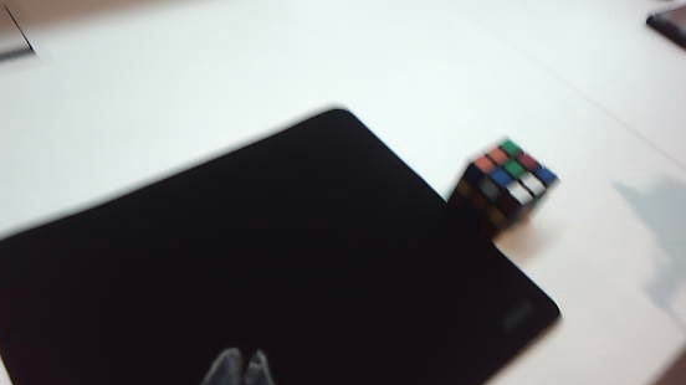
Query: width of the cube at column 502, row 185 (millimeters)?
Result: 79
